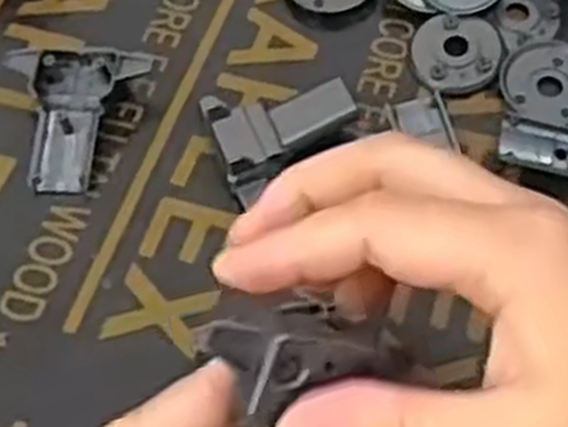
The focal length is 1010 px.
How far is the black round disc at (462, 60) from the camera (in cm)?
44.5
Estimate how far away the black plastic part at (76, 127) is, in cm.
40.9
